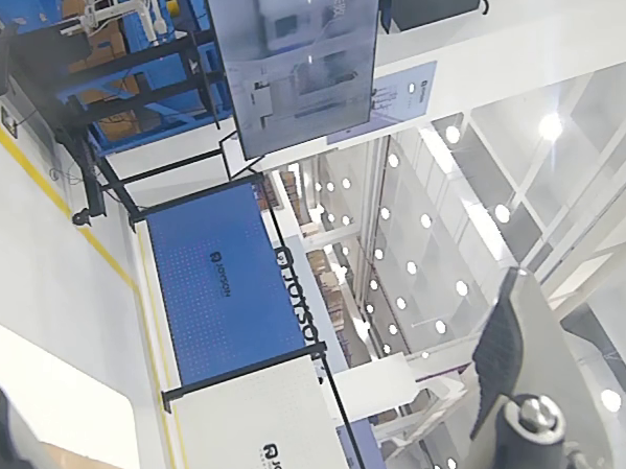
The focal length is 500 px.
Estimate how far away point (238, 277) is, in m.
3.793
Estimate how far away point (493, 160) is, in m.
5.804
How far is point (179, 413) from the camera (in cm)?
337.6
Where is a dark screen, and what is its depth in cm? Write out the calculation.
Position in the image: (304, 19)
Opposite edges: (217, 43), (379, 1)
Size in the image = √((379 - 217)² + (43 - 1)²) = 167 px
Physical size ≈ 80.2 cm
Distance from the camera = focal length × physical size / size in the image = 500 × 80.2 / 167 = 240.1 cm
